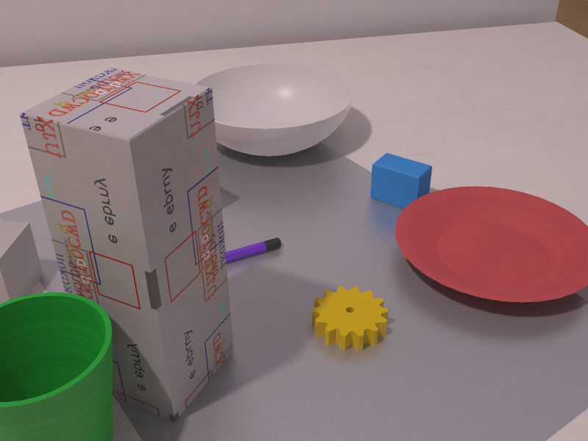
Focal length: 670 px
Input: Find the distance between the gear at pixel (349, 317) and the camera. In cm, please. Answer in a sentence.
Output: Along the camera's viewing axis, the gear at pixel (349, 317) is 45.6 centimetres out.
Input: The bowl at pixel (276, 106) closer than 40 centimetres to the lens?
Output: nope
Input: What's the depth of the block at pixel (399, 180) in this frame, in cm? Answer in a sentence.
Output: The block at pixel (399, 180) is at a depth of 58.2 centimetres.
Input: Along the viewing direction, how far away is the box at pixel (140, 226), in cm? Answer in a sentence.
Output: The camera is separated from the box at pixel (140, 226) by 32.2 centimetres.
Input: What's the length of the vector from the bowl at pixel (276, 106) to the gear at pixel (349, 317), in cm? Answer in a sentence.
Output: Between the bowl at pixel (276, 106) and the gear at pixel (349, 317), the distance is 36.0 centimetres.
Input: Measure the point at (312, 40) to the box at pixel (140, 226), straight line. In cm, please. Answer in a sentence.
Output: distance from the point at (312, 40) to the box at pixel (140, 226) is roughly 73.5 centimetres
Input: Work out how far the point at (560, 225) is from the camera's viewpoint. In cm, please. Answer in a sentence.
Output: By my estimate, the point at (560, 225) is 54.6 centimetres from the camera.
